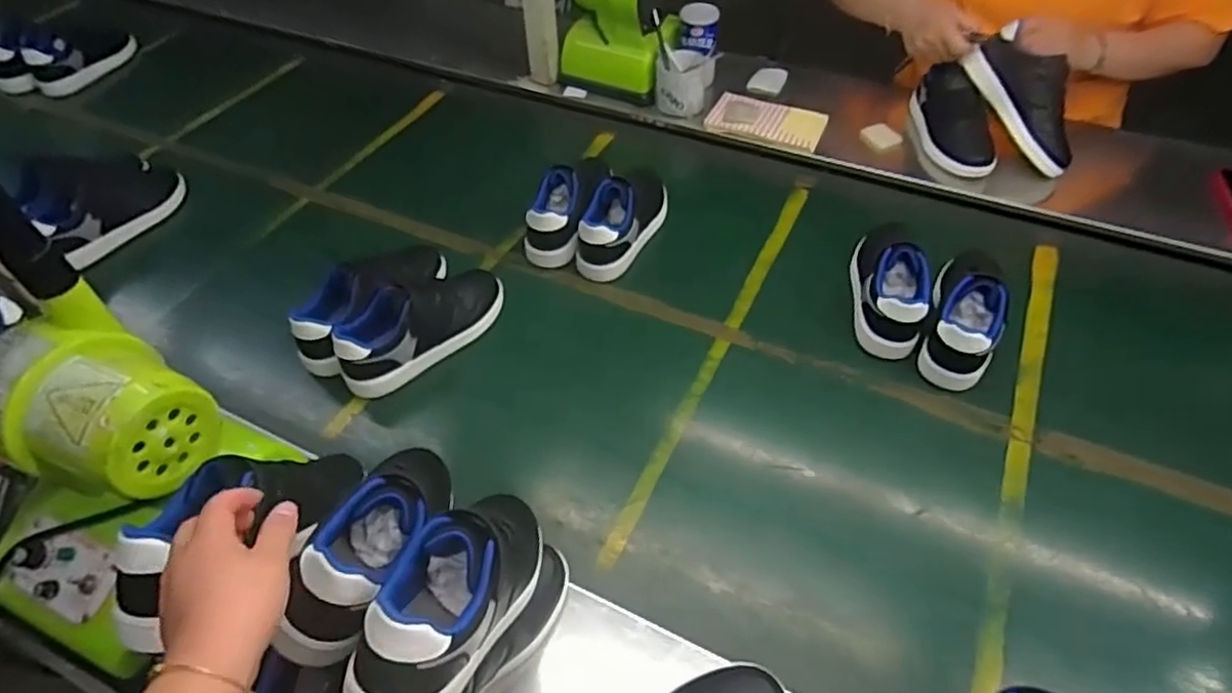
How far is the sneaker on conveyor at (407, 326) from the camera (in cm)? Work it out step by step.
Edge pixels: (341, 377), (498, 278)
True size ≈ 22.9 cm
Size in the image = √((498 − 341)² + (377 − 278)²) = 186 px
Focal length ≈ 670 px
Distance from the camera = focal length × true size ÷ size in the image = 670 × 22.9 ÷ 186 = 82.5 cm
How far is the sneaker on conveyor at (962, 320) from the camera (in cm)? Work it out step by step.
Edge pixels: (983, 252), (949, 391)
True size ≈ 17.9 cm
Size in the image = √((983 − 949)² + (391 − 252)²) = 143 px
Distance from the camera = focal length × true size ÷ size in the image = 670 × 17.9 ÷ 143 = 83.9 cm
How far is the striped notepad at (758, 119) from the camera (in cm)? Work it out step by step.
Edge pixels: (710, 109), (822, 135)
True size ≈ 19.1 cm
Size in the image = √((822 − 710)² + (135 − 109)²) = 115 px
Distance from the camera = focal length × true size ÷ size in the image = 670 × 19.1 ÷ 115 = 111.3 cm
